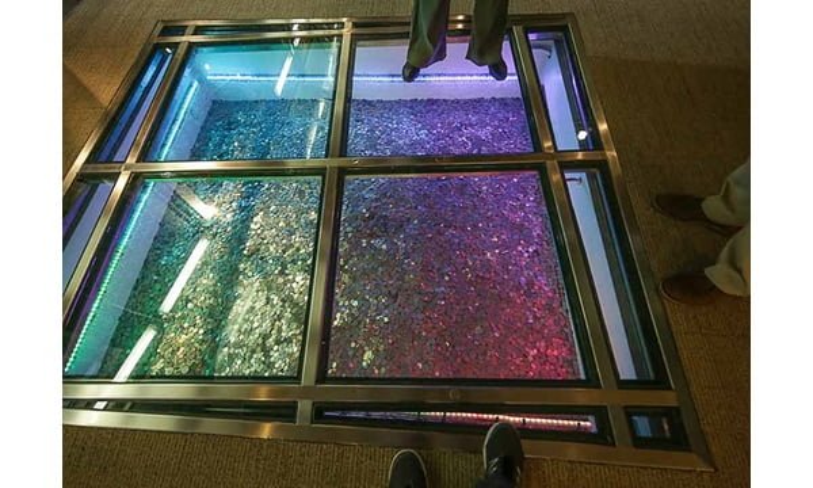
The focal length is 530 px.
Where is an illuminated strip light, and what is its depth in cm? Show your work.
Position in the image: (355, 77)
Opposite edges: (206, 77), (515, 77)
Span in pixels = 515 − 206 = 309 px
Actual span ≈ 137.4 cm
Distance = focal length × actual span ÷ span in pixels = 530 × 137.4 ÷ 309 = 235.7 cm
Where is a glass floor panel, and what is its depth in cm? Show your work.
Position in the image: (450, 282)
Opposite edges: (339, 258), (567, 307)
Span in pixels = √((567 − 339)² + (307 − 258)²) = 233 px
Actual span ≈ 77.7 cm
Distance = focal length × actual span ÷ span in pixels = 530 × 77.7 ÷ 233 = 176.7 cm
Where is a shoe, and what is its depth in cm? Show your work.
Position in the image: (690, 212)
Opposite edges: (655, 197), (736, 232)
Span in pixels = √((736 − 655)² + (232 − 197)²) = 88 px
Actual span ≈ 29.0 cm
Distance = focal length × actual span ÷ span in pixels = 530 × 29.0 ÷ 88 = 174.7 cm
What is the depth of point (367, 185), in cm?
195.3
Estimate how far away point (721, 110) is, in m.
2.022
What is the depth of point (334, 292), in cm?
172.7
